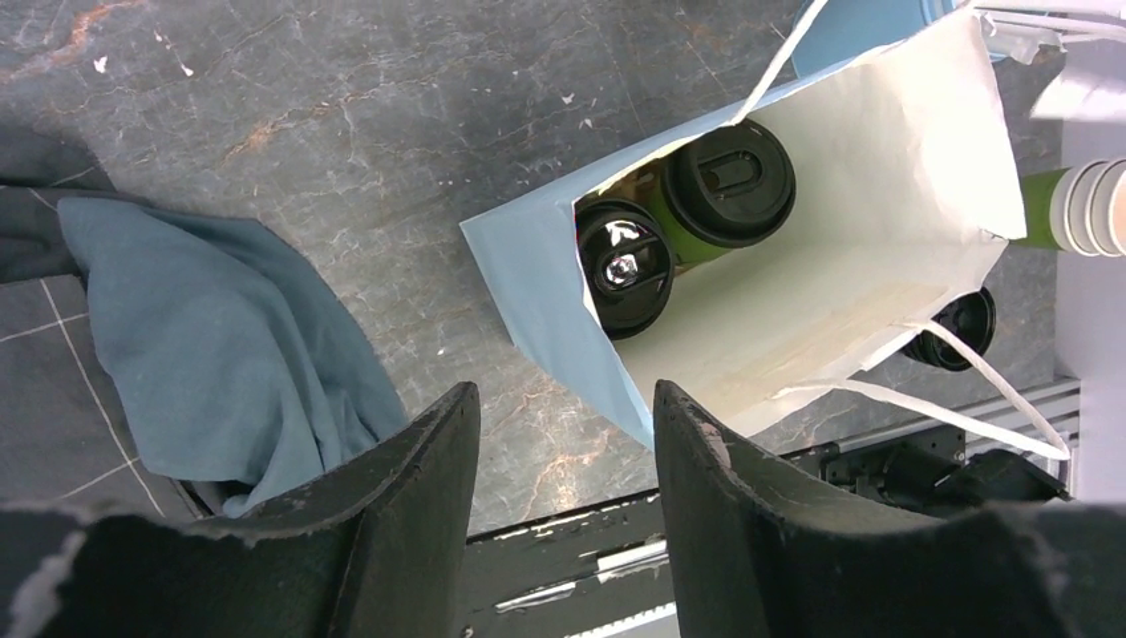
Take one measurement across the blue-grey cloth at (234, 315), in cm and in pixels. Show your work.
True size: about 14.1 cm
Opposite edges: (111, 377), (317, 274)
Size in the image = sqrt((317 - 111)^2 + (377 - 274)^2) = 230 px
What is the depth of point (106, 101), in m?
0.368
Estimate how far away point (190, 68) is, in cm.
38.1
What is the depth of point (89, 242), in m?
0.330
